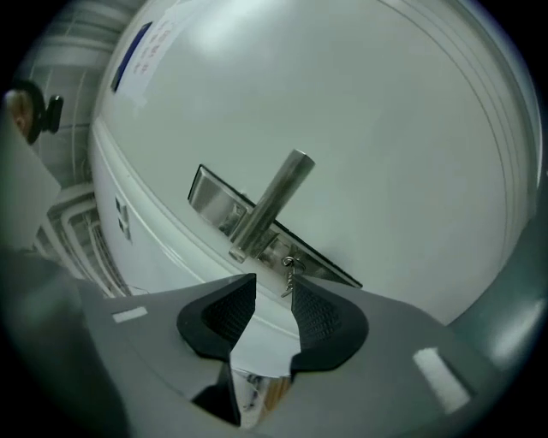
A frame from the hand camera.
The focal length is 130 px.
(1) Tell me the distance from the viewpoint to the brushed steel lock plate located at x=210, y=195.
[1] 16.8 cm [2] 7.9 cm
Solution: 1
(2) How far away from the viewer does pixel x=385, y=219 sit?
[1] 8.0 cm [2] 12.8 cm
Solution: 2
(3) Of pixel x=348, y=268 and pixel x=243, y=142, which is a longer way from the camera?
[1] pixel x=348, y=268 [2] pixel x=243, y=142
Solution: 1
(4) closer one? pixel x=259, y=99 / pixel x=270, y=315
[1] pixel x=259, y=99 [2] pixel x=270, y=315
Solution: 1
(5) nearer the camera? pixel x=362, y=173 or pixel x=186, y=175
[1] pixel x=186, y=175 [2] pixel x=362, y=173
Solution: 2
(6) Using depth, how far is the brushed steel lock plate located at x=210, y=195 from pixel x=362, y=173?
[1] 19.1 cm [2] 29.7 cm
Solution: 1
